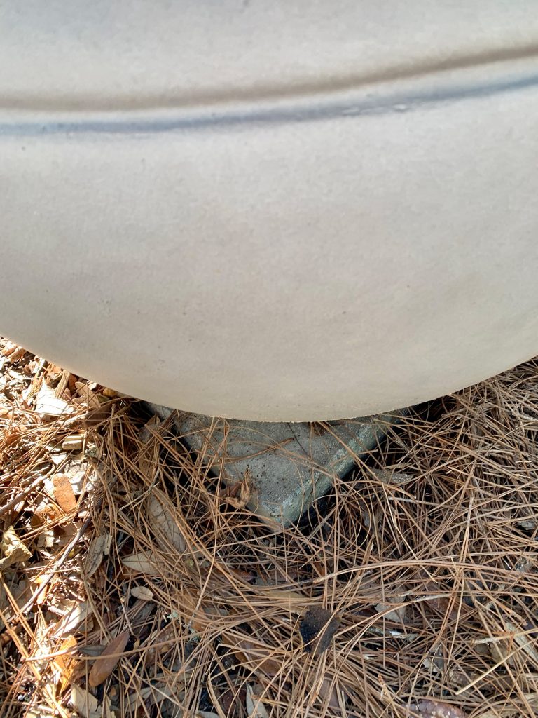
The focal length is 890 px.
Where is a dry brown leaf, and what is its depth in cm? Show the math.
Location: (165, 524)
Opposite edges: (150, 499), (182, 552)
Span in the image = √((182 - 150)² + (552 - 499)²) = 62 px
Real span ≈ 6.5 cm
Distance = focal length × real span / span in the image = 890 × 6.5 / 62 = 93.3 cm
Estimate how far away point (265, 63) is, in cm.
57.1
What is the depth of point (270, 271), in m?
0.61
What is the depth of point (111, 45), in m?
0.58
